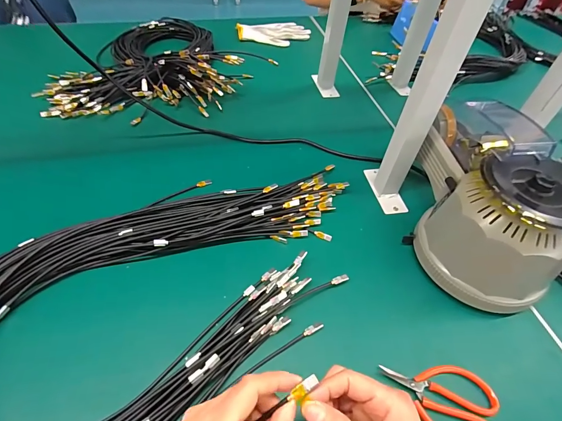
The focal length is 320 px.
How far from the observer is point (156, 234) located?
0.411 meters

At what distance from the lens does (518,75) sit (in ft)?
2.810

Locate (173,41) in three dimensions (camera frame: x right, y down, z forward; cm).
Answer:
(-28.6, -45.3, 86.1)

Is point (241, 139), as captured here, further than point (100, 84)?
No

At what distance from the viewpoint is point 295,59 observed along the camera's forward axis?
835 millimetres

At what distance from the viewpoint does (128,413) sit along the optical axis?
0.301 m

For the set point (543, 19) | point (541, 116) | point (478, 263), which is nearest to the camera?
point (478, 263)

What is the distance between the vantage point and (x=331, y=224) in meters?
0.469

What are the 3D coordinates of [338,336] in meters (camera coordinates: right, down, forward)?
(0.065, 0.144, 0.367)

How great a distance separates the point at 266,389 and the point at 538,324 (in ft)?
1.187

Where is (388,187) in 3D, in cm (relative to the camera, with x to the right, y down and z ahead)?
(16.7, -3.5, 50.1)

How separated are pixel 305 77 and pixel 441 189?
457mm

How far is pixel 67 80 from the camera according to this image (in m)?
0.684

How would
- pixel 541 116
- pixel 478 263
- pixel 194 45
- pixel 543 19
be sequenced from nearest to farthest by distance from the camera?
pixel 478 263 → pixel 541 116 → pixel 194 45 → pixel 543 19

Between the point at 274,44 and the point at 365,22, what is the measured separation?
37.1 centimetres

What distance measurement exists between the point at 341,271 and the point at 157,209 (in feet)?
0.872

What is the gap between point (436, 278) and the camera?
1.329 ft

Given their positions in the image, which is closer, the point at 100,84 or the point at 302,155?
the point at 302,155

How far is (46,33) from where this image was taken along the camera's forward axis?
1.208 m

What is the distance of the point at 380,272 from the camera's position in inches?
17.00

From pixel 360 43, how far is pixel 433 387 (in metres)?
1.069

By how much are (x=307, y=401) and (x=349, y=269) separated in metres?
0.217

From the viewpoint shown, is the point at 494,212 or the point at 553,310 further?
the point at 553,310
